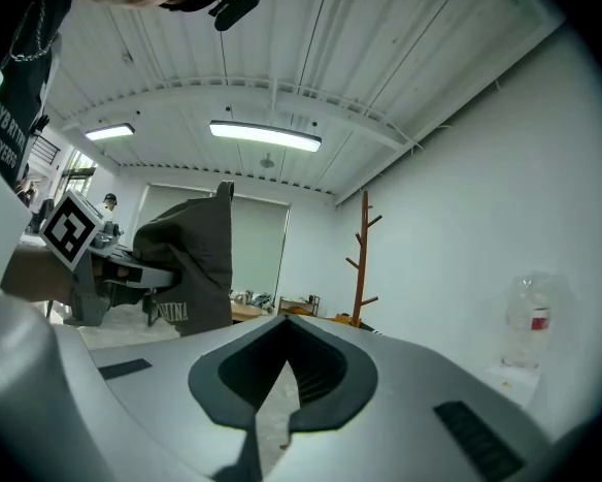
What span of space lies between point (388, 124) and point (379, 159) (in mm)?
512

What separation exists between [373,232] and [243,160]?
2.457m

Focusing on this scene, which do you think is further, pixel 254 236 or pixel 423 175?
pixel 254 236

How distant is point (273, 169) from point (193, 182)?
177.6 centimetres

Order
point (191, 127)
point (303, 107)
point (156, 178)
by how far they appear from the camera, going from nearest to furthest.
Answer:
point (303, 107) → point (191, 127) → point (156, 178)

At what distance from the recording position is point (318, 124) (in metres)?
1.589

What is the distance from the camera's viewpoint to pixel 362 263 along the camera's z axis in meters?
0.749

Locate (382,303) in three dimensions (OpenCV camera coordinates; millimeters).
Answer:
(985, 753, 1683)

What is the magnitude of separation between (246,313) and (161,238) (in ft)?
7.993

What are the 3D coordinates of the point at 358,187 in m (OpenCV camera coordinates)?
(0.993, -0.919, 2.516)

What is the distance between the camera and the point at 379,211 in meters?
2.098

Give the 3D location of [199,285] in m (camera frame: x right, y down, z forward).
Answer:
(-0.142, 0.063, 0.189)

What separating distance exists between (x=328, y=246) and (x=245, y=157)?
2.309m

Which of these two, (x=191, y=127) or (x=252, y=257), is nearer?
(x=191, y=127)

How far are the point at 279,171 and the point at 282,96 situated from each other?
1.575 meters

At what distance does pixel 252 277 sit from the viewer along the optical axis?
2965 millimetres

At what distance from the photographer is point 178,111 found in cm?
129.9

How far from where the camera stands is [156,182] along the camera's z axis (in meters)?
2.526

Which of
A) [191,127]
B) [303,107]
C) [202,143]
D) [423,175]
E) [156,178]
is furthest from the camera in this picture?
[156,178]

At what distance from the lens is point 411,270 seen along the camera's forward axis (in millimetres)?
1406

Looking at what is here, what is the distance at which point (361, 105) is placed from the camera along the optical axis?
1243 mm

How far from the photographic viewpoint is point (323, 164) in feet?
7.784

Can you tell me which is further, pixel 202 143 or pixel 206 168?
pixel 206 168
